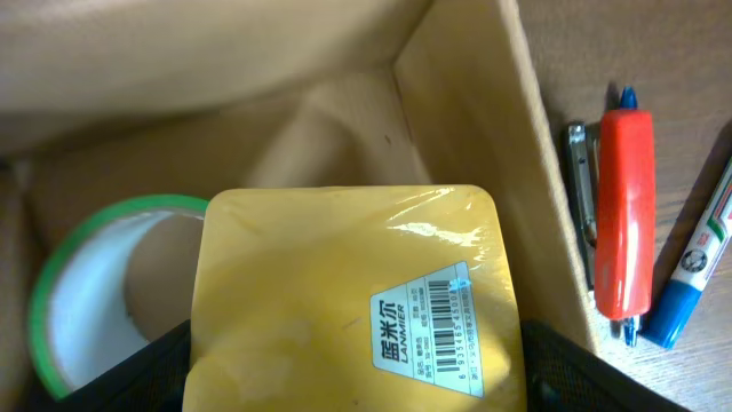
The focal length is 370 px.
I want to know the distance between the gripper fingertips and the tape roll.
117 mm

